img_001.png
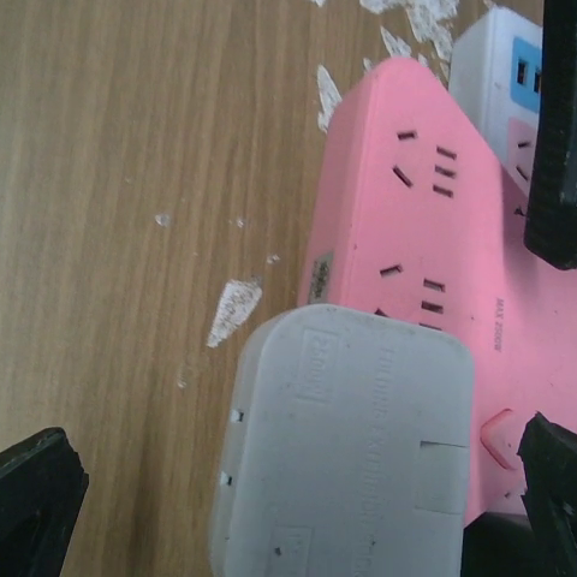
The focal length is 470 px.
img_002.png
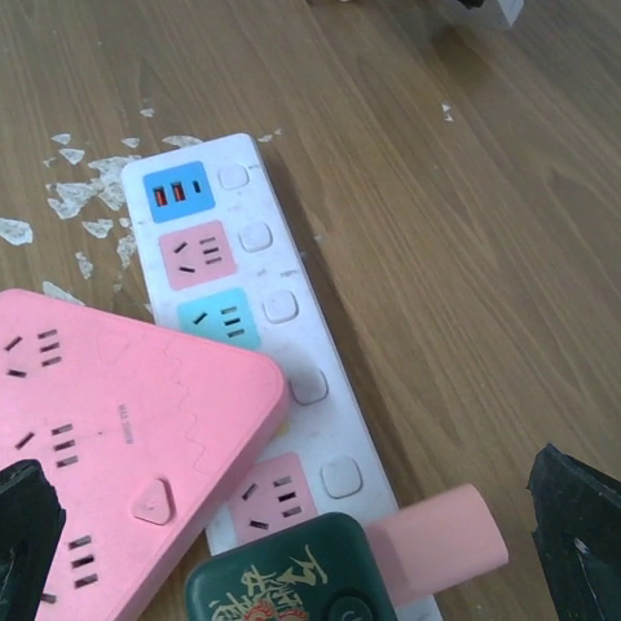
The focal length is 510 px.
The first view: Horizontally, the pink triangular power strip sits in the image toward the right.
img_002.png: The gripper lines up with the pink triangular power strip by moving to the left.
